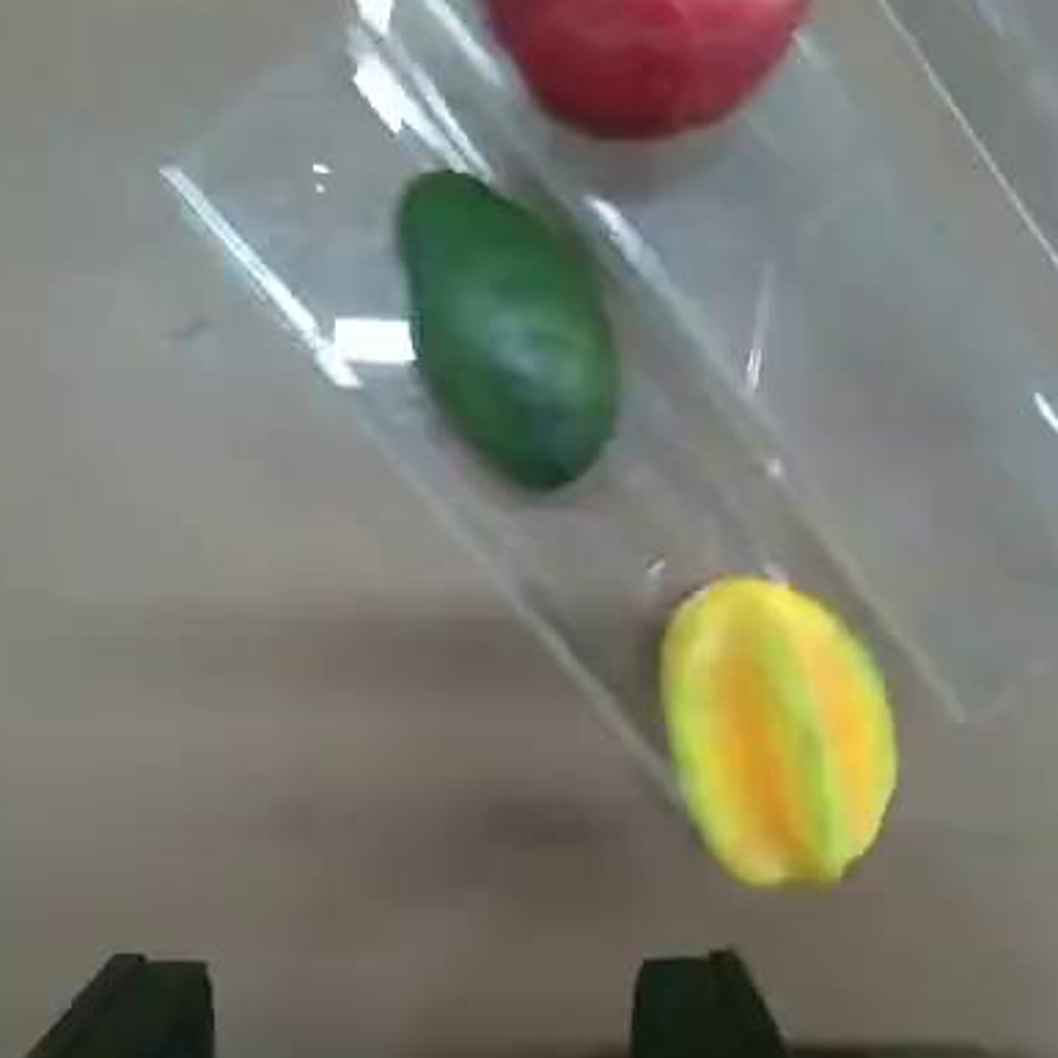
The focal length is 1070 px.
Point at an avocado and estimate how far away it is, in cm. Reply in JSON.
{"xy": [512, 322], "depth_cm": 29.5}
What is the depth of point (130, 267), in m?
0.36
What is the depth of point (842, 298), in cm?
38.4
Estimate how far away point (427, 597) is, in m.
0.39
